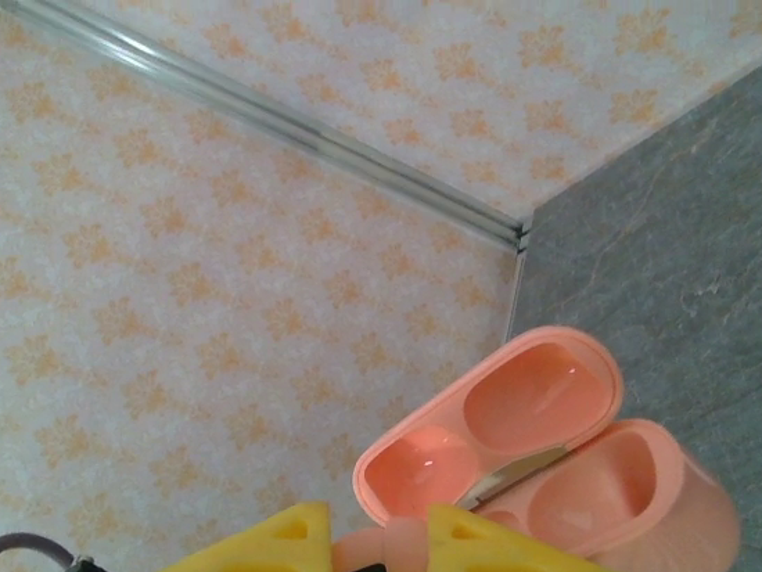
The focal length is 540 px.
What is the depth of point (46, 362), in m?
0.59
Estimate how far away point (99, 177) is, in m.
0.66
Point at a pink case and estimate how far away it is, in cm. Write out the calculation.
Pixel: (629, 504)
Edge pixels: (418, 410), (726, 494)
Apparent size = √((726 − 418)² + (494 − 410)²) = 319 px
Real size ≈ 5.4 cm
Depth = focal length × real size ÷ apparent size = 540 × 5.4 ÷ 319 = 9.1 cm
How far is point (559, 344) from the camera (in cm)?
9.3
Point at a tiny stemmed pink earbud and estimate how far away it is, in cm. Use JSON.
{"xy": [380, 564], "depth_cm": 8.6}
